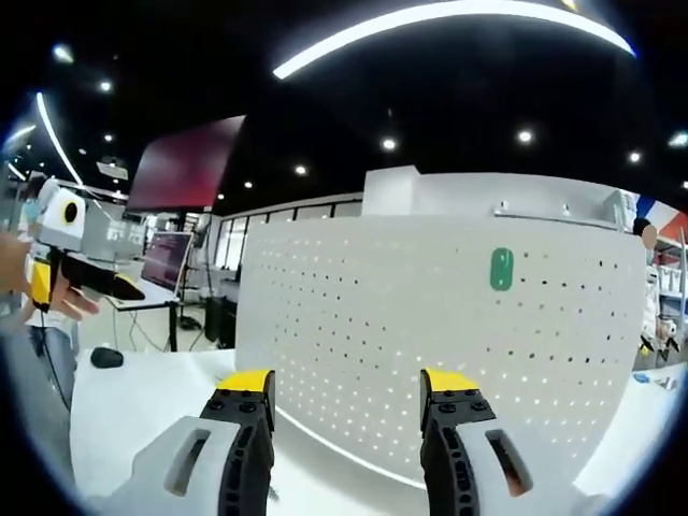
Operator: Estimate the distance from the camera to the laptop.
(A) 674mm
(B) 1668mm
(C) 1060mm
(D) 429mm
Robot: A
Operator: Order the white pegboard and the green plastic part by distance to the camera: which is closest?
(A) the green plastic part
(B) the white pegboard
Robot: A
